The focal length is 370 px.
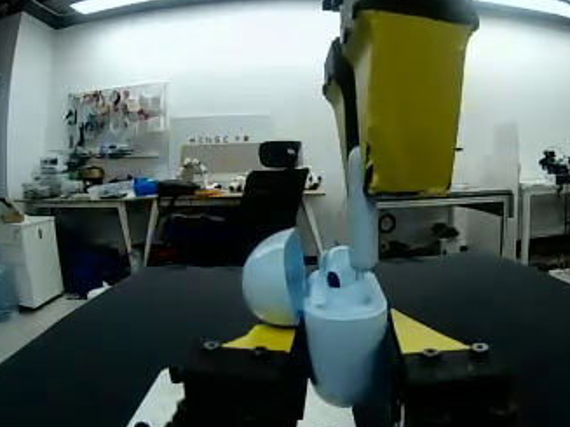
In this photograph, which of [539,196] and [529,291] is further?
[539,196]

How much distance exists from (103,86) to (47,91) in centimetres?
78.0

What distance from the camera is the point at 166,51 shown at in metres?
3.063

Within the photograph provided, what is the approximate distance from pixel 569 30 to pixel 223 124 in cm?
376.2

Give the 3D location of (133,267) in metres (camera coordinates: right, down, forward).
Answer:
(-1.152, 0.420, 2.597)

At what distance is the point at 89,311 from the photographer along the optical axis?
0.444m

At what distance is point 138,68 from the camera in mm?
3090

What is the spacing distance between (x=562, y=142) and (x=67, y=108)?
499.2cm

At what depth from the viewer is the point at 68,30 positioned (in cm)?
312.6

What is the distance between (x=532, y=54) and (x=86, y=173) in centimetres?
447.8

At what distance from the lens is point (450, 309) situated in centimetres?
41.2

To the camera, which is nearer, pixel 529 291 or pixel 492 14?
pixel 529 291

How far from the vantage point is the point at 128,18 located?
3069mm

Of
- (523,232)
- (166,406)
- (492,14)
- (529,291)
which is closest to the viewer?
(166,406)

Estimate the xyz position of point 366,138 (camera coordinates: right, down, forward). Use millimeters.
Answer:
(17, -15, 73)

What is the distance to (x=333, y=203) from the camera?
3.038 meters

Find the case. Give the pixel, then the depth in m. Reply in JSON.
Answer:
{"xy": [347, 340], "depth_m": 0.088}

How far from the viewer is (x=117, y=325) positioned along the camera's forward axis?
409 millimetres
